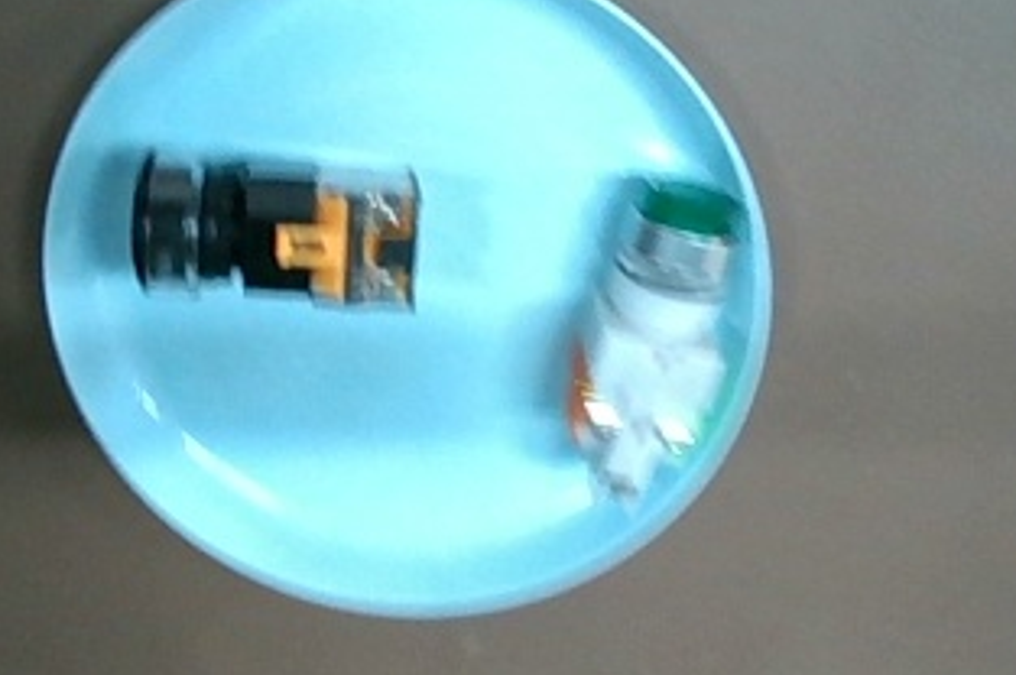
**Would the gripper need to open less wide for the light blue plate at pixel (374,462) than for the component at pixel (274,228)?**
no

**If a marble started at the component and rolled straight toward the left edge of the photo, would it cross the photo's centre line?**
no

**If only a small patch of counter is free, is the light blue plate at pixel (374,462) the worse one to put there rather than the component?**
yes

